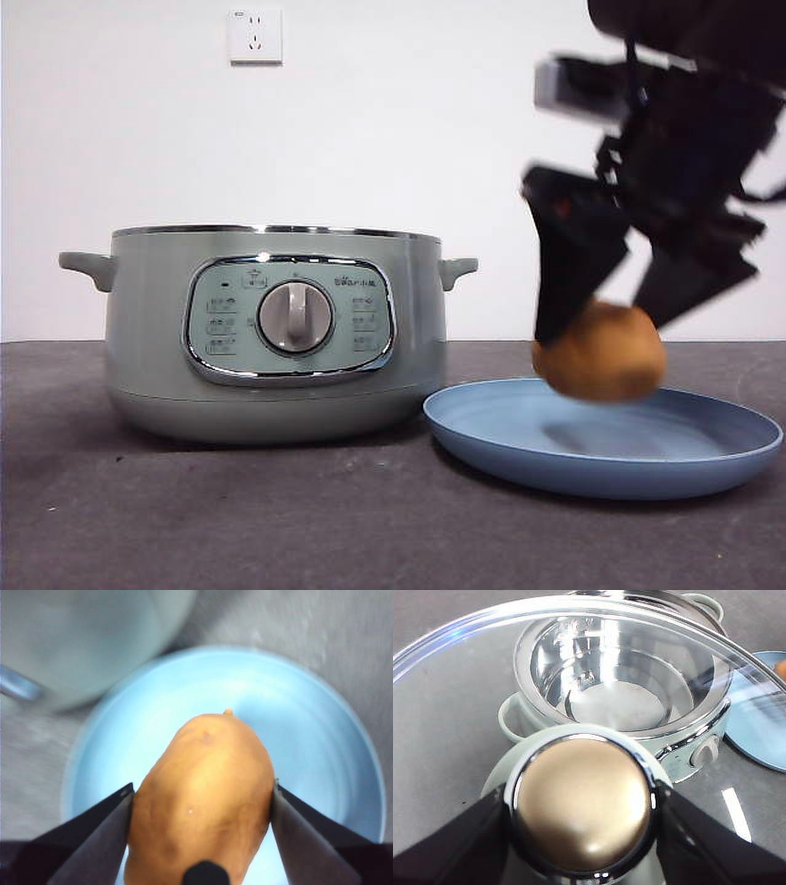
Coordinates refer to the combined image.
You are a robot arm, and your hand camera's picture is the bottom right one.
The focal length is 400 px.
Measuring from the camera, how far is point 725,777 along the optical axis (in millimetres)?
499

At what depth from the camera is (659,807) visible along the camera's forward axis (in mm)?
116

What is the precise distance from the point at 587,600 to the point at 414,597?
2.109 ft

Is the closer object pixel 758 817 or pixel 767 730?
pixel 758 817

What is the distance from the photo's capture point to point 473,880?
9.5cm

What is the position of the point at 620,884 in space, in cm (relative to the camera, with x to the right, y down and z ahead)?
(0.9, 4.2, 12.0)

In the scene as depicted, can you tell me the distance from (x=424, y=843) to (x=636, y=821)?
0.170 feet

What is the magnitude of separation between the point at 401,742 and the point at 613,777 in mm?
498

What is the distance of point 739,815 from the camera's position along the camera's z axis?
1.546ft

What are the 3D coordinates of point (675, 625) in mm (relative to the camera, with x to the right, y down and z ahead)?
(41, -53, 192)

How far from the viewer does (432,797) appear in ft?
1.618

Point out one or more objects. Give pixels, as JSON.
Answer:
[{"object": "glass lid", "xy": [406, 730]}]

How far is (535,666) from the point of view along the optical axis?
42.6cm

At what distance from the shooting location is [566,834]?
0.348 feet

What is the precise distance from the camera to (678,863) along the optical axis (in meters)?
0.104

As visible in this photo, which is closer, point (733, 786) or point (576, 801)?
point (576, 801)

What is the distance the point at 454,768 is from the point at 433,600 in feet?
1.193

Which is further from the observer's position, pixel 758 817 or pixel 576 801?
pixel 758 817
